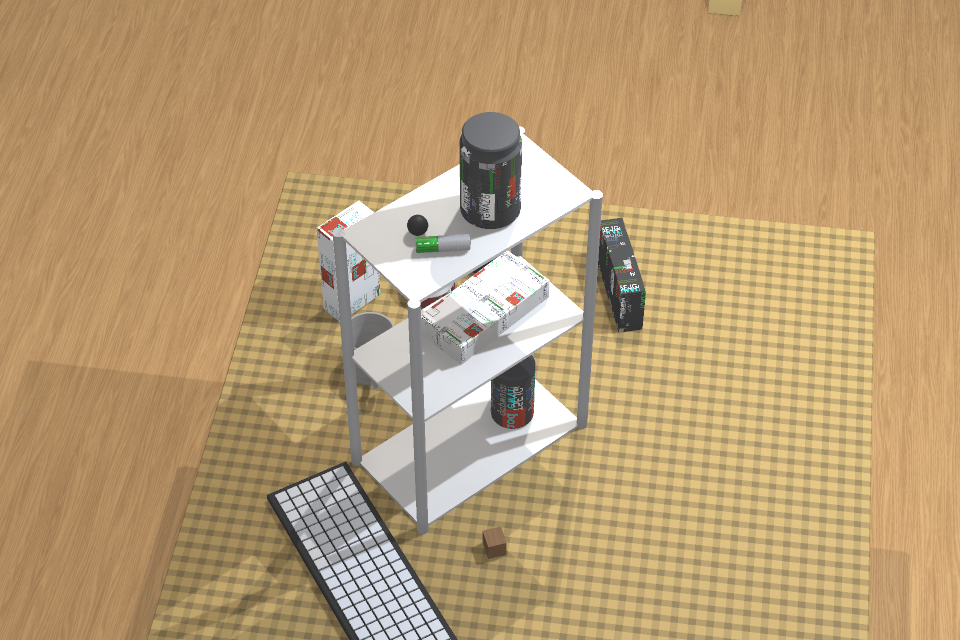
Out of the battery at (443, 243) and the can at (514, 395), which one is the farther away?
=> The can.
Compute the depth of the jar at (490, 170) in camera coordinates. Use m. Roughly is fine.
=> 2.5 meters.
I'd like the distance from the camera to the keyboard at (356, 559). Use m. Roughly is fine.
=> 2.8 meters.
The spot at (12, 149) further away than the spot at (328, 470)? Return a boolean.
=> True
